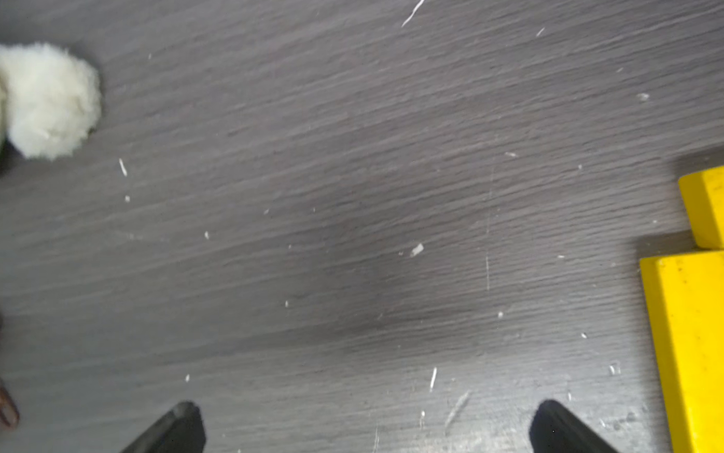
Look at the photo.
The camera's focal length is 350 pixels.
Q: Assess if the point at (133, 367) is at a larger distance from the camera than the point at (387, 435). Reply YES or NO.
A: YES
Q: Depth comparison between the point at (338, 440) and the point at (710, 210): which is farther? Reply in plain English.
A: Measured from the camera, the farther of the point at (338, 440) and the point at (710, 210) is the point at (338, 440).
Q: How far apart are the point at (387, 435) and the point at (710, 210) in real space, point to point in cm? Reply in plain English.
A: distance from the point at (387, 435) to the point at (710, 210) is roughly 16.4 centimetres
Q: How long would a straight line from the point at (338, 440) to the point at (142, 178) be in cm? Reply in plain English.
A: The distance separating the point at (338, 440) and the point at (142, 178) is roughly 17.4 centimetres.
